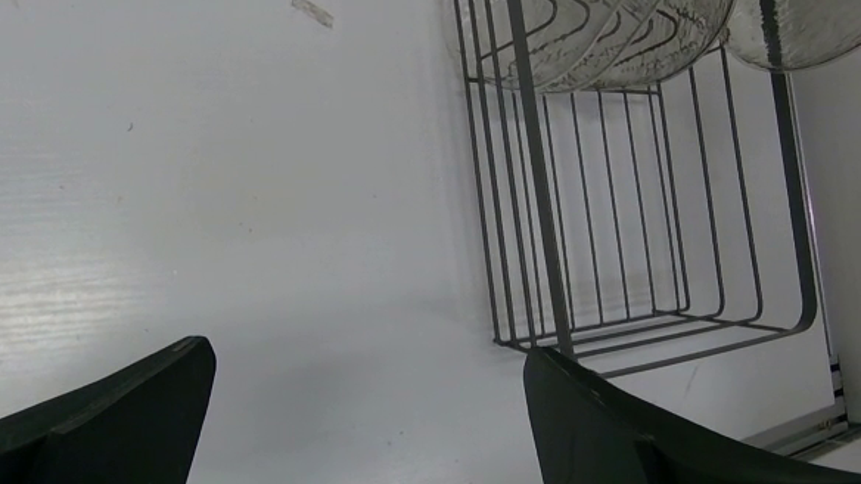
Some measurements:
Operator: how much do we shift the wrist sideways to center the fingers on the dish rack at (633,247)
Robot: right by 216 mm
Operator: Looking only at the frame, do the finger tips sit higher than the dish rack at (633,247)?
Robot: no
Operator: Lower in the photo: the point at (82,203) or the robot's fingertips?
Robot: the robot's fingertips
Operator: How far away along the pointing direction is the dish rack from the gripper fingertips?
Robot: about 267 mm
